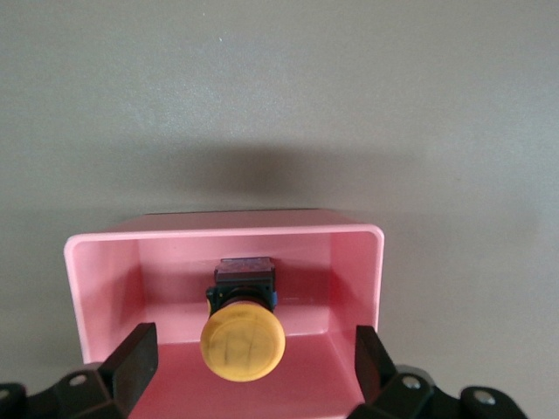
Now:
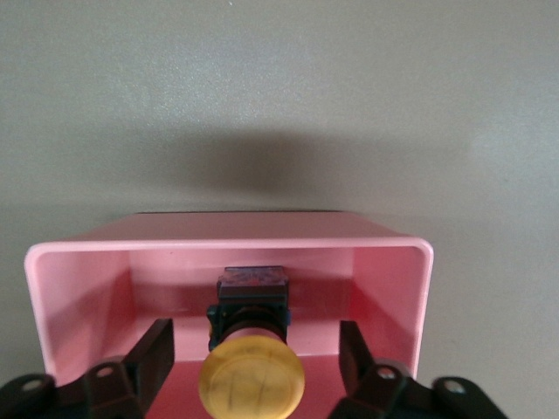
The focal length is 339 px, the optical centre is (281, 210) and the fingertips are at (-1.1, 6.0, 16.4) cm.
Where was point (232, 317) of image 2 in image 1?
[227, 295]
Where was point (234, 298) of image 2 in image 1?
[229, 282]
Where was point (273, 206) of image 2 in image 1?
[261, 206]
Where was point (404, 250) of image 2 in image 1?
[361, 234]
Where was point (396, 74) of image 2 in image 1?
[360, 93]
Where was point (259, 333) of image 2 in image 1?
[248, 303]
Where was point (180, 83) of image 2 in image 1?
[180, 105]
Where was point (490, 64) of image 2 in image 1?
[438, 82]
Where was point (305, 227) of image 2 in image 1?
[284, 220]
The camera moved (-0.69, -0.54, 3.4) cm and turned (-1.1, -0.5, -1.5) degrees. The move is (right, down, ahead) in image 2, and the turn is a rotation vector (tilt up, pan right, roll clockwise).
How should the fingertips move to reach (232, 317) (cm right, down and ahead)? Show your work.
Match in image 1: (227, 295)
Lens distortion: small
Without the rotation = (227, 295) rotated by (1.1, 0.5, 1.5) degrees = (228, 287)
Parallax in y = 287 - 317 = -30 px
Pixels from centre = 287 - 210 = 77 px
Depth = (focal length · move down - pixels from centre · move ahead) / parallax = (339 · (-0.54) - 77 · 3.4) / (-30) = (-183.06 - 261.8) / (-30) = -444.86 / (-30) = 14.8 cm
Right of the camera = (x - centre x) · depth / focal length = (232 - 281) · 14.8 / 339 = -2.1 cm
Down from the camera = (y - centre y) · depth / focal length = (317 - 210) · 14.8 / 339 = 4.7 cm
From the fingertips = (right, down, depth) - fingertips = (-2.1, 4.7, 14.8) - (-1.1, 6.0, 16.4) = (-1.0, -1.3, -1.6) cm
Between the fingers? maybe
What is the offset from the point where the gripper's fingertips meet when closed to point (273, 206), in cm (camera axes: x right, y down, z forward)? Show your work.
Match in image 1: (261, 206)
Lens distortion: small
Without the rotation = (261, 206) rotated by (1.1, 0.5, 1.5) degrees = (264, 199)
Parallax in x = 264 - 273 = -9 px, too small to triangulate
Depth by eye ≈ 18.9 cm
Right of the camera = (x - centre x) · depth / focal length = (273 - 281) · 18.9 / 339 = -0.4 cm
Down from the camera = (y - centre y) · depth / focal length = (206 - 210) · 18.9 / 339 = -0.2 cm
From the fingertips = (right, down, depth) - fingertips = (-0.4, -0.2, 18.9) - (-1.1, 6.0, 16.4) = (0.7, -6.2, 2.5) cm
Between the fingers? no
